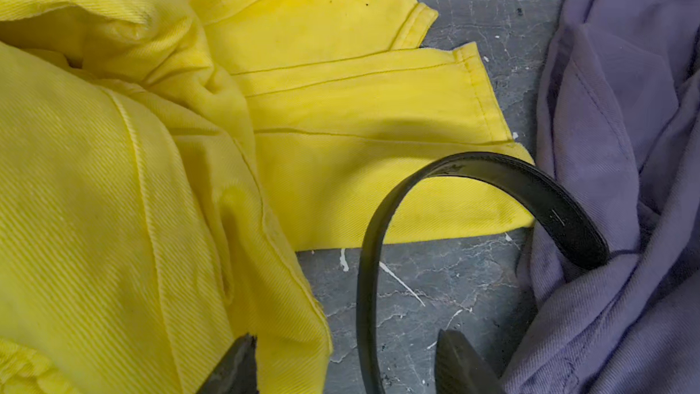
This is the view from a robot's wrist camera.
Horizontal alignment with the belt at (484, 169) requires moving which way, left or right?
Answer: right
What's the forward offset of the belt at (484, 169) from the fingertips along the tool axis (cm)? Number only.
Answer: 15.4
